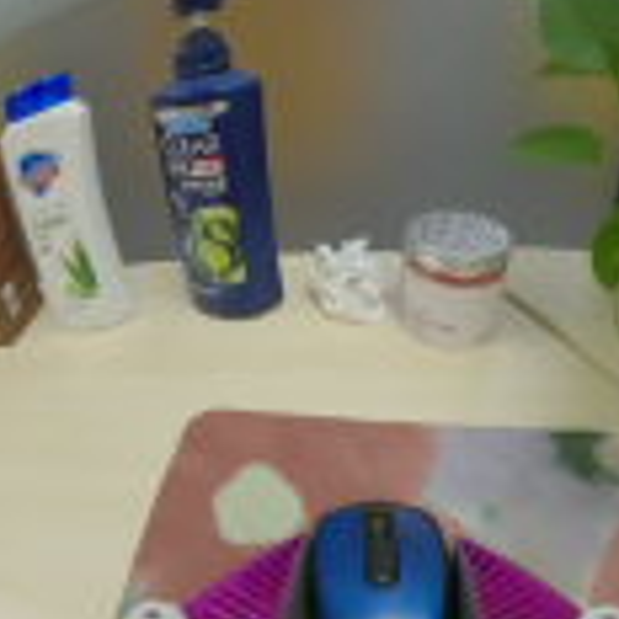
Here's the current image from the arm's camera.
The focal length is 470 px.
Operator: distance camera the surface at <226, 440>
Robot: 0.250 m.
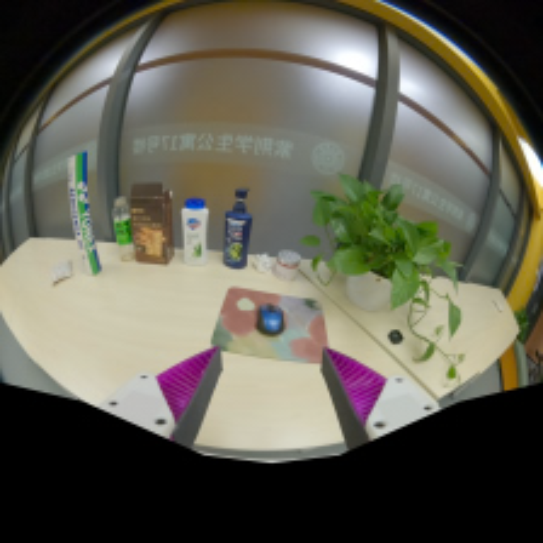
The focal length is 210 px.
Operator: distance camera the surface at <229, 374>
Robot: 0.360 m.
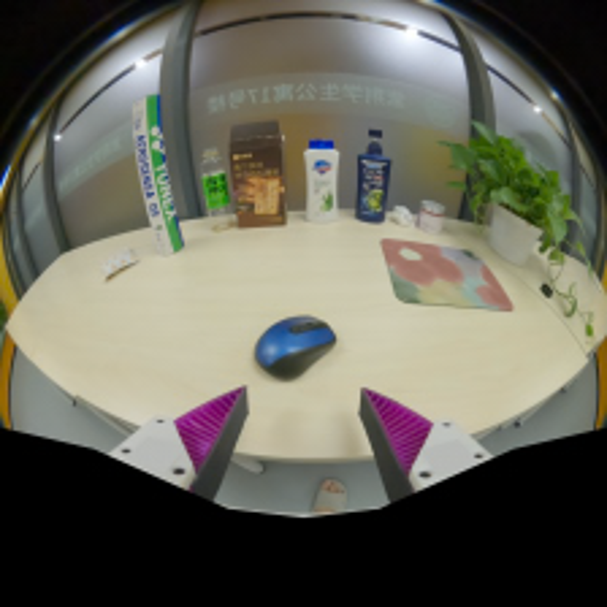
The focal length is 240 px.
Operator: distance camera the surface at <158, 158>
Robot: 0.338 m.
